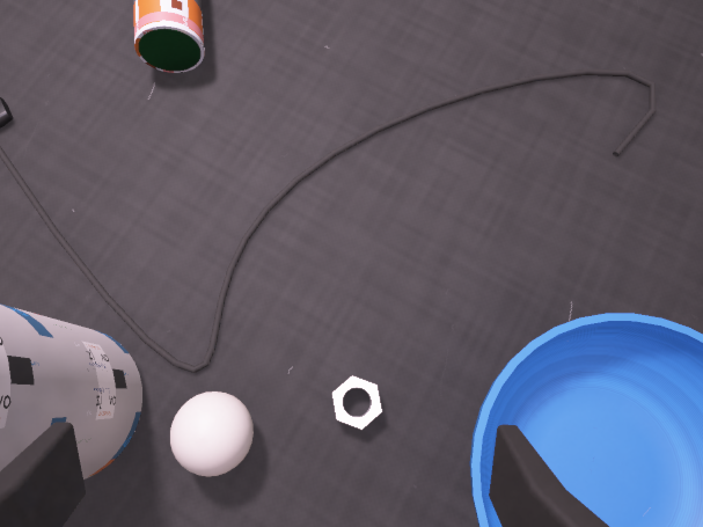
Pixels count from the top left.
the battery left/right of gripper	left
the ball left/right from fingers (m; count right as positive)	-0.04
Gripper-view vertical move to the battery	up
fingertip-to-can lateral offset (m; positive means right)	-0.07
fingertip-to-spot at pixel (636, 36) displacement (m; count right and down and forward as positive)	(0.17, -0.11, 0.20)
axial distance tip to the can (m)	0.04
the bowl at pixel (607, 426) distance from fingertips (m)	0.17
